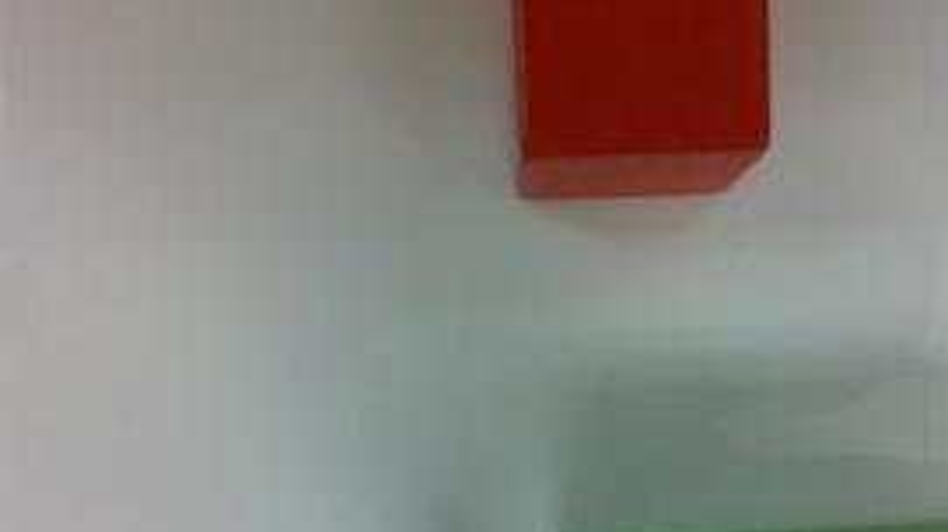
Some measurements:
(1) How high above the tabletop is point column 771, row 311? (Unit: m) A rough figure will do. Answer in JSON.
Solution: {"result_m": 0.00}
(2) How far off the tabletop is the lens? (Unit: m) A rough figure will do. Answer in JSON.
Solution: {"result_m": 0.15}
